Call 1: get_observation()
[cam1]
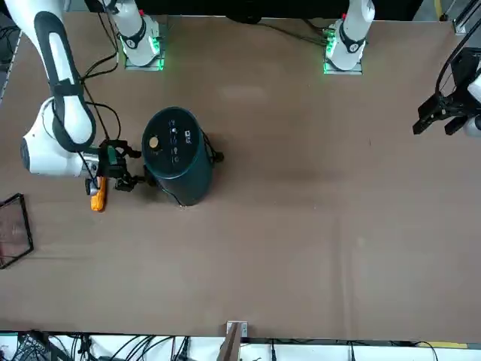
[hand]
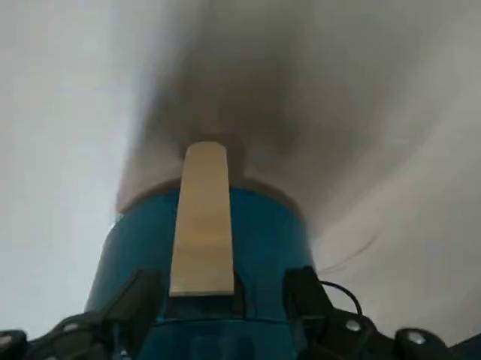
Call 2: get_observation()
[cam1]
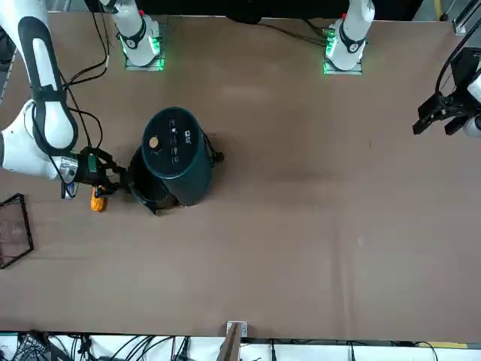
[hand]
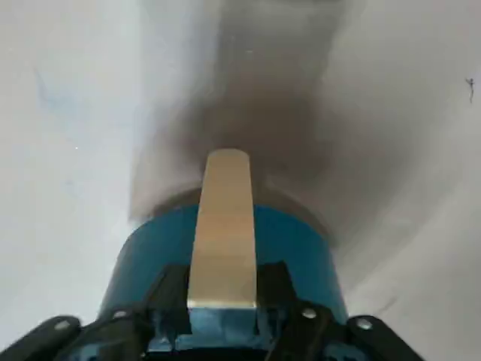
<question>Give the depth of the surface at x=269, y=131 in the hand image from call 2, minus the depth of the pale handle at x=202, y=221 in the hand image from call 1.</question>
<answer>5.2 centimeters</answer>
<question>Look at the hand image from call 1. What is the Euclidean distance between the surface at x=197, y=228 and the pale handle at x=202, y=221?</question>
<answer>approximately 0.6 centimeters</answer>
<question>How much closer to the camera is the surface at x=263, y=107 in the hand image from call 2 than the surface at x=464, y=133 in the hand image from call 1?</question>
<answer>4.1 centimeters</answer>
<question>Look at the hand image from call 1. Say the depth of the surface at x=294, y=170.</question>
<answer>approximately 27.7 centimeters</answer>
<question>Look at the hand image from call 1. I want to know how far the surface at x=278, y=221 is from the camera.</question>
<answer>approximately 26.6 centimeters</answer>
